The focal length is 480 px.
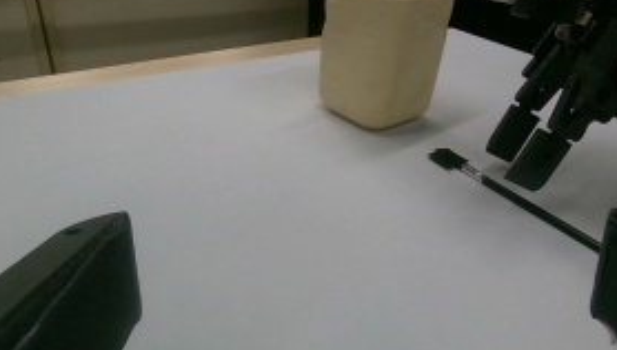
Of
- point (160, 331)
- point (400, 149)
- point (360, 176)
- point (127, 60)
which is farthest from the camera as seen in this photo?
point (127, 60)

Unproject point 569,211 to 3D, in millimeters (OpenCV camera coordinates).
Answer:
(179, 25, 325)

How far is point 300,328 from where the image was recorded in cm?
22.1

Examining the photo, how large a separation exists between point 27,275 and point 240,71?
1.495ft

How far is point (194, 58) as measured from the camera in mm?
584

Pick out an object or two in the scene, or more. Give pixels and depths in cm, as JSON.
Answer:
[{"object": "brush", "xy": [513, 196], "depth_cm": 33.6}, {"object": "cup", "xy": [385, 49], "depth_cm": 36.7}]

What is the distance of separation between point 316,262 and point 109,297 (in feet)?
0.623

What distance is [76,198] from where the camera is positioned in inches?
11.60

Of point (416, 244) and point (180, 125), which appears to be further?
point (180, 125)

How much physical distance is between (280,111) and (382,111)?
9.0cm

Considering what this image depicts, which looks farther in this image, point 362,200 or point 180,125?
point 180,125

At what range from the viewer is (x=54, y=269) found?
2.60 inches

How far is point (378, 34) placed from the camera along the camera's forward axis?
36.2cm

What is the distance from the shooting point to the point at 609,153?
1.345 feet

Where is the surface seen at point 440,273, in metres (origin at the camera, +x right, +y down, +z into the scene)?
(0.073, 0.054, 0.261)

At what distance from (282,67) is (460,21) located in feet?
2.909

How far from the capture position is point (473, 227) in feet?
0.989

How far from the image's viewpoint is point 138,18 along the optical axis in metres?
1.520
